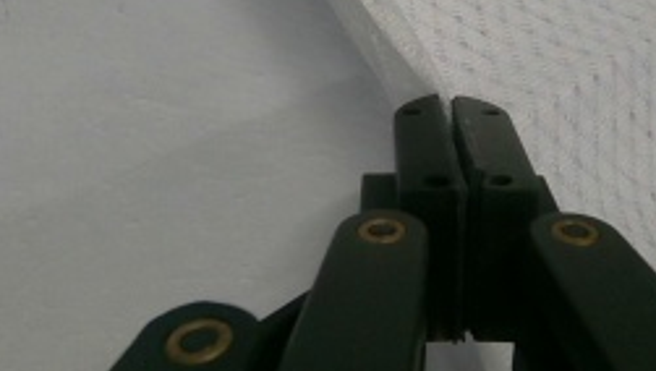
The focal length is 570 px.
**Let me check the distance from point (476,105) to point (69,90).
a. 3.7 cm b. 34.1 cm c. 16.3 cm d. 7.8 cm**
d. 7.8 cm

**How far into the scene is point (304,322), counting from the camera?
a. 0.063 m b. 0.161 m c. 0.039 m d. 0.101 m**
a. 0.063 m

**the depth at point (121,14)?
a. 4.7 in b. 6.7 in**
a. 4.7 in

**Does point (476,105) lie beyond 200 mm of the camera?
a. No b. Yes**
a. No

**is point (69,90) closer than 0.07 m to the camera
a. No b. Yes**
a. No

